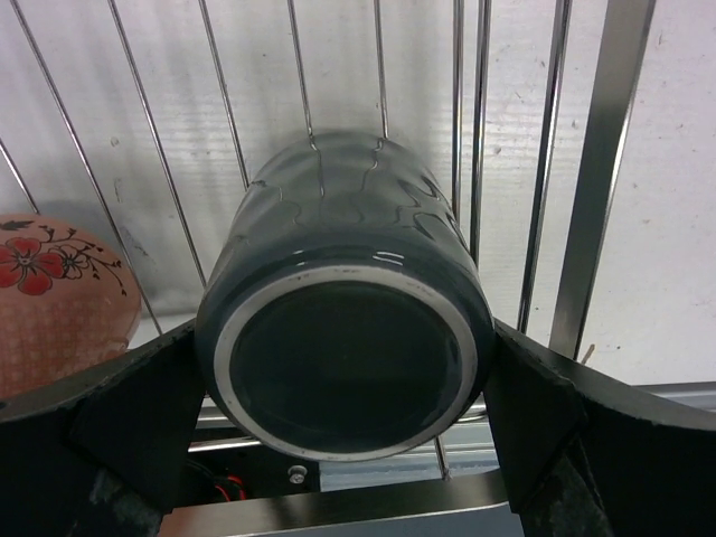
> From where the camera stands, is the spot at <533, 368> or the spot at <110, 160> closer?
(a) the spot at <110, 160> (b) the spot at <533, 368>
b
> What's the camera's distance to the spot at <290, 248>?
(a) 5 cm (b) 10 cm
b
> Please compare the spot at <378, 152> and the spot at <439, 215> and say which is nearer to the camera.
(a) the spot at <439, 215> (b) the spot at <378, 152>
a
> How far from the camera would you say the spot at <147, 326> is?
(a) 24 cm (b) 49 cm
a
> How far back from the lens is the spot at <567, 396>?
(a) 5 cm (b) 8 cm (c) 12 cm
b
